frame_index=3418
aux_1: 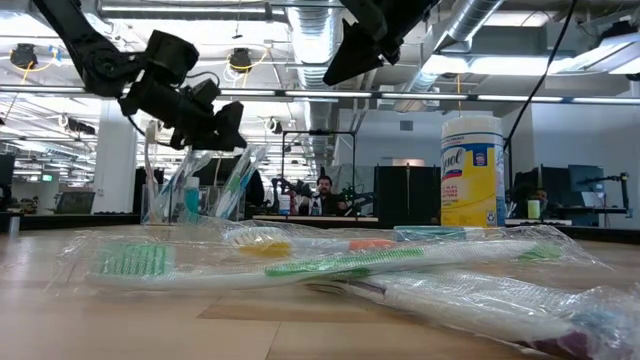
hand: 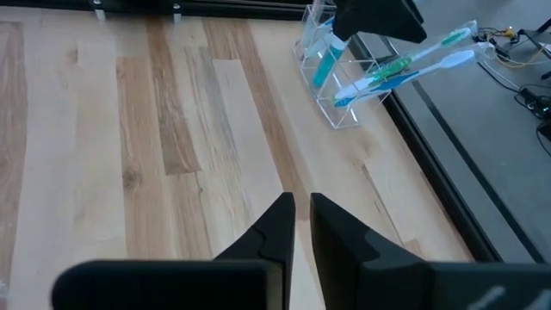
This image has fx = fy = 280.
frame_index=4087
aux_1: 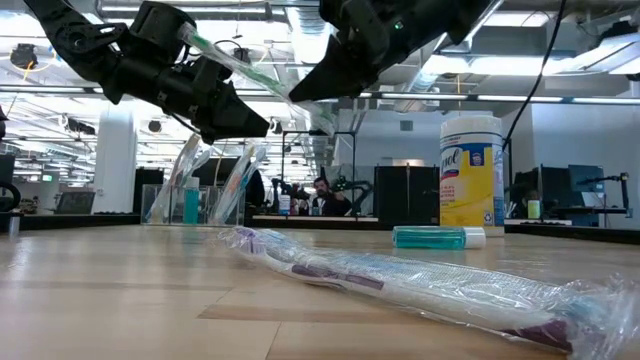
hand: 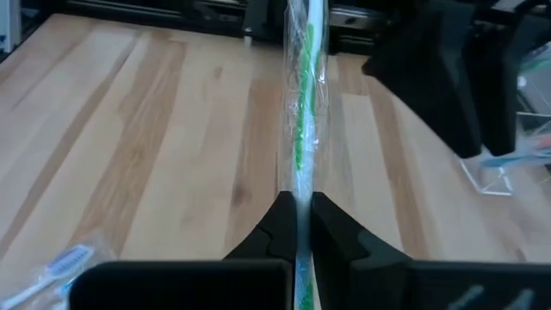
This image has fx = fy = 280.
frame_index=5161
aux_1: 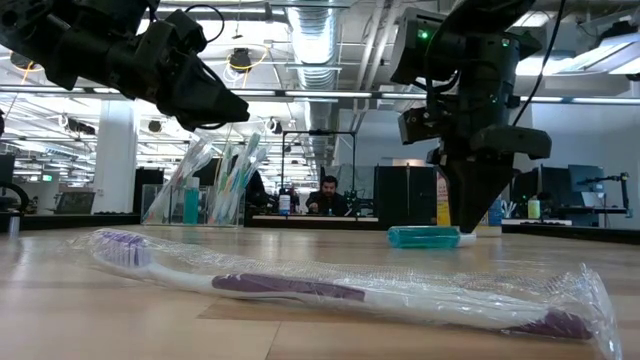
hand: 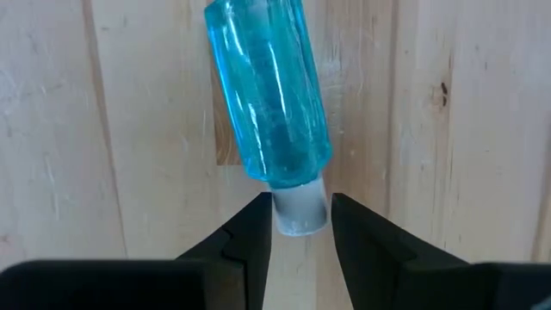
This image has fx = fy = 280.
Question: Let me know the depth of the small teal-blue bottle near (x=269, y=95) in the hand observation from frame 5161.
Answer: I'd say 9.7 centimeters.

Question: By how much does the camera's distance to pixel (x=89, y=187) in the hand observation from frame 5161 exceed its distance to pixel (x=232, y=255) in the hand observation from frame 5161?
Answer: Estimated 5.9 centimeters.

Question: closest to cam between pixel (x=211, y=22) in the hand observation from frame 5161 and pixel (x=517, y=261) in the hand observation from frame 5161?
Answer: Pixel (x=211, y=22) in the hand observation from frame 5161, by the look of it.

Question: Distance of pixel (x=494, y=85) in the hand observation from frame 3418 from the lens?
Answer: The camera is 248.9 centimeters from pixel (x=494, y=85) in the hand observation from frame 3418.

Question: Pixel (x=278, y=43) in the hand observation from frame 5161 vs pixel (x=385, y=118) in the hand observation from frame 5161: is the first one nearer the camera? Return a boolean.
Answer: True

